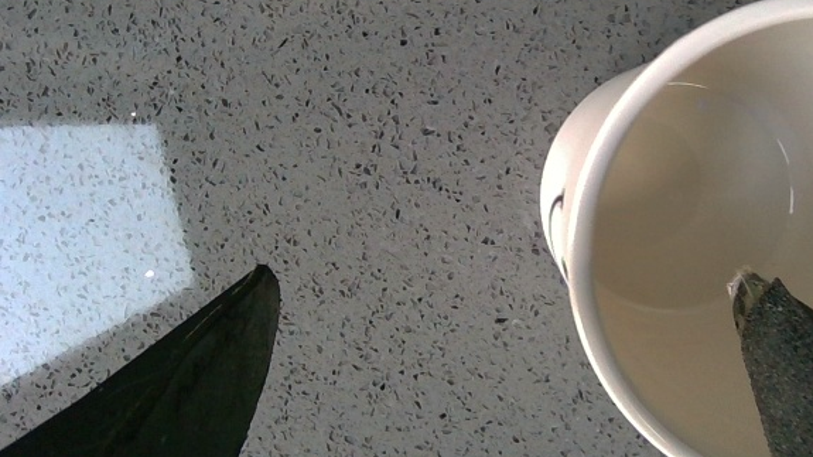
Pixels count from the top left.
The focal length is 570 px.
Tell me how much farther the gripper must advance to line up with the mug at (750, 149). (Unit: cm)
Approx. 8.0 centimeters.
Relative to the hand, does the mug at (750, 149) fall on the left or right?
right
